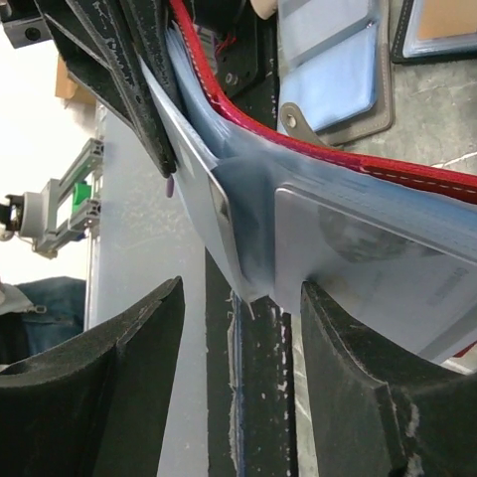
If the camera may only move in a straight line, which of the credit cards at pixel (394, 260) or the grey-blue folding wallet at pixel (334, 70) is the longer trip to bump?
the grey-blue folding wallet
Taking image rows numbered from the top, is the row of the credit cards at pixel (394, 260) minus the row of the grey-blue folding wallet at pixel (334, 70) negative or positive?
positive
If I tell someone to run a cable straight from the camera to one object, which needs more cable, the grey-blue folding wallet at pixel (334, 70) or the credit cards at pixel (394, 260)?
the grey-blue folding wallet
